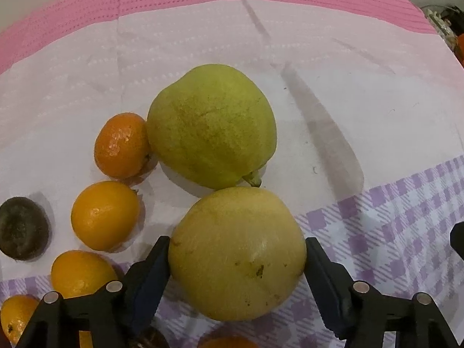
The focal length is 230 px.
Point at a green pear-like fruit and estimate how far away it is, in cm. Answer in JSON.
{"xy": [211, 123], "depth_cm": 9.1}
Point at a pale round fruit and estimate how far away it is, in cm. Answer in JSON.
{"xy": [236, 250], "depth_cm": 8.5}
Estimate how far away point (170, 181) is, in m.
0.139
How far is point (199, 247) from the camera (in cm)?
8.8
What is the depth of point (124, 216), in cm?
10.7
